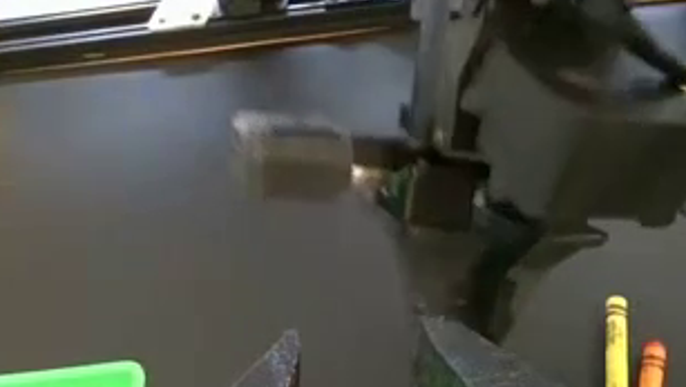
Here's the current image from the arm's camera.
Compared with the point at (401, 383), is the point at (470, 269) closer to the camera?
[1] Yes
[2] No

1

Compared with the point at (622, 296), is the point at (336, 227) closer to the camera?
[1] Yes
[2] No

2

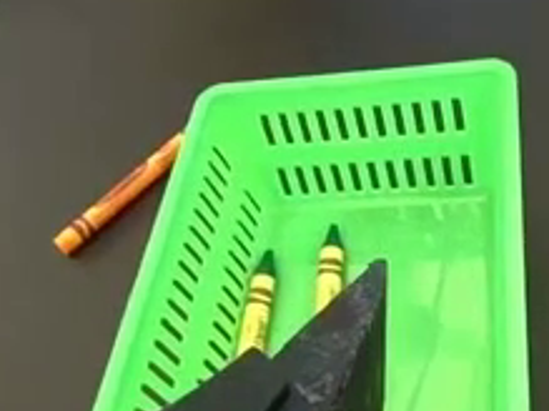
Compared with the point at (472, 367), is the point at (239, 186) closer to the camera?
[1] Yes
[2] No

2

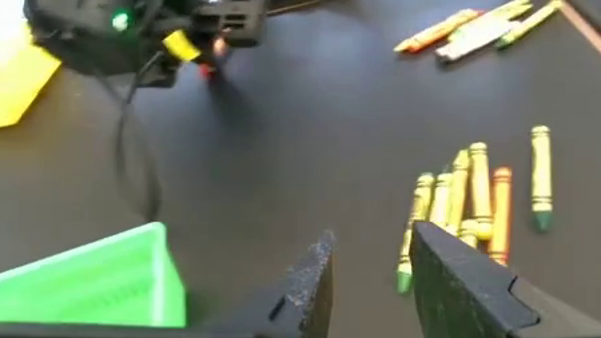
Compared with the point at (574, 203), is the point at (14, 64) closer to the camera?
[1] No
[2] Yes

1

